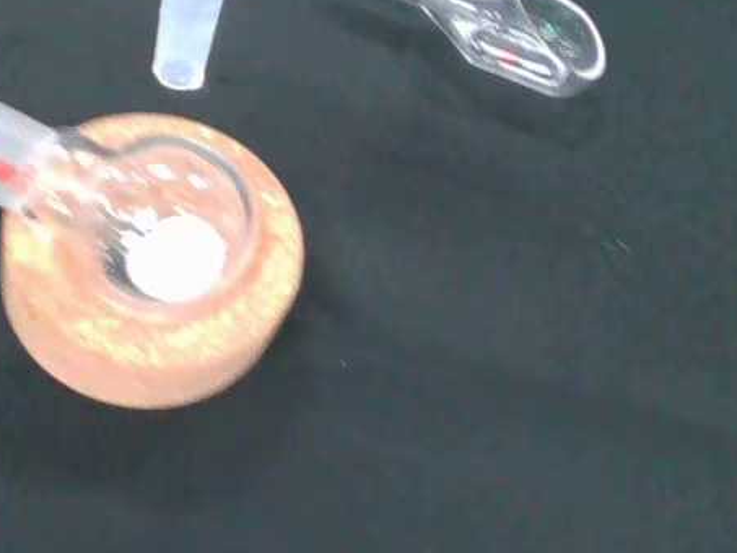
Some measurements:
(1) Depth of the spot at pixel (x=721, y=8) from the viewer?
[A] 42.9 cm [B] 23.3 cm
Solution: [A]
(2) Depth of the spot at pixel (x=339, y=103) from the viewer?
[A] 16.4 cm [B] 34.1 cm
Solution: [B]
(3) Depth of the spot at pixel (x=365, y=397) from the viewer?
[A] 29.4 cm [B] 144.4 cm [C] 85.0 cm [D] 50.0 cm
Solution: [A]
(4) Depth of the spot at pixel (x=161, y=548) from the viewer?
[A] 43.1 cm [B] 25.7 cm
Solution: [B]
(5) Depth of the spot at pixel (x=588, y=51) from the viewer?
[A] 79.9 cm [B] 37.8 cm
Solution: [B]
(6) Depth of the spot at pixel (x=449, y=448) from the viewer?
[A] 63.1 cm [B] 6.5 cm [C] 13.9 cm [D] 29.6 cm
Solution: [D]
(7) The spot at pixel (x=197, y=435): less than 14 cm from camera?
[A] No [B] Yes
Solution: [A]
